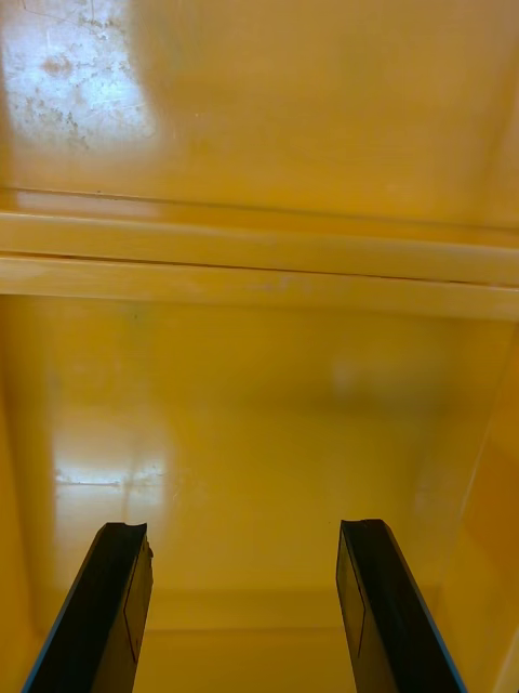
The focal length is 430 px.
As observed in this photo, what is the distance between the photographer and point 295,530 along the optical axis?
0.965 feet

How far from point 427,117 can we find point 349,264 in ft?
0.339

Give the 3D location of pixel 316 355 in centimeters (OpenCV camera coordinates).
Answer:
(3.9, 1.1, 24.9)

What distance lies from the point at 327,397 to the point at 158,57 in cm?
19.9

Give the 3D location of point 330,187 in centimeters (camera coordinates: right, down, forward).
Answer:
(4.2, -7.6, 21.8)

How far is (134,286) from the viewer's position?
0.165m

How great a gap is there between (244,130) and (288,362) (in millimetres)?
126

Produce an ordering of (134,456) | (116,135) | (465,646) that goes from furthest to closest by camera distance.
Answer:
1. (465,646)
2. (134,456)
3. (116,135)

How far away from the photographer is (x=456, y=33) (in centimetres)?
19.8

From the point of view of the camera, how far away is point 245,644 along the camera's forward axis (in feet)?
1.053

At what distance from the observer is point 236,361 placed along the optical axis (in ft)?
0.811

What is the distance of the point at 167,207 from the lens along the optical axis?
0.214 metres

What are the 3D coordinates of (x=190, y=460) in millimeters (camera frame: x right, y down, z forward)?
(-37, 79, 269)

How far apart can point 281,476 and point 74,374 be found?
5.70 inches

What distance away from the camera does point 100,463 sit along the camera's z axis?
0.266 m

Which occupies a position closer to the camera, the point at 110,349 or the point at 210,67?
the point at 210,67

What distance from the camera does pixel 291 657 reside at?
1.053 ft

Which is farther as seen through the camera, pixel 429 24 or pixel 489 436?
pixel 489 436

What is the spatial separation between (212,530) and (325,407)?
11.8cm

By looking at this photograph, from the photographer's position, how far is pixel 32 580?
0.295 meters

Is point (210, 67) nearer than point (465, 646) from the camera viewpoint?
Yes

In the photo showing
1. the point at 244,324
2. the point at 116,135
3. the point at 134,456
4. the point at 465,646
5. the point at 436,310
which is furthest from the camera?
the point at 465,646

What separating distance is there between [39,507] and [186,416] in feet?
0.387
